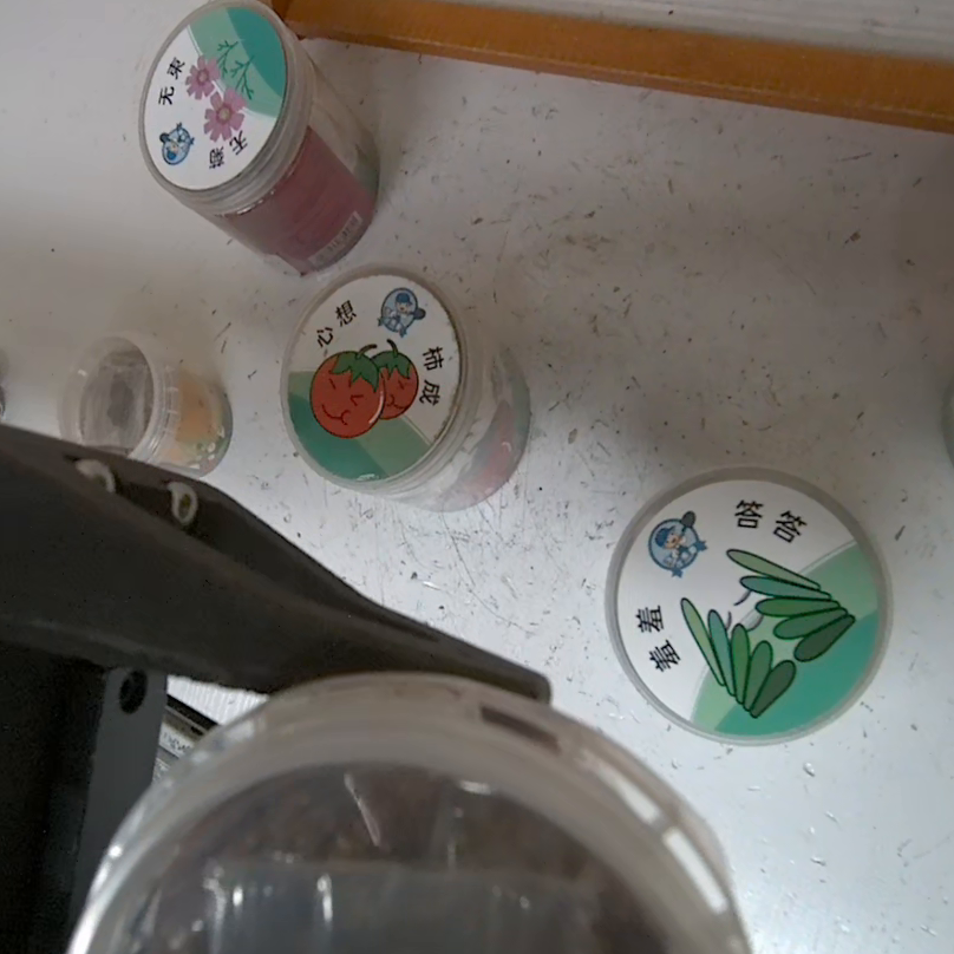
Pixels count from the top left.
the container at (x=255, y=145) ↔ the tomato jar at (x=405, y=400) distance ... 13 centimeters.
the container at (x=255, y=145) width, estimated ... 8 centimeters.
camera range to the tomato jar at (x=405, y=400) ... 30 centimeters.
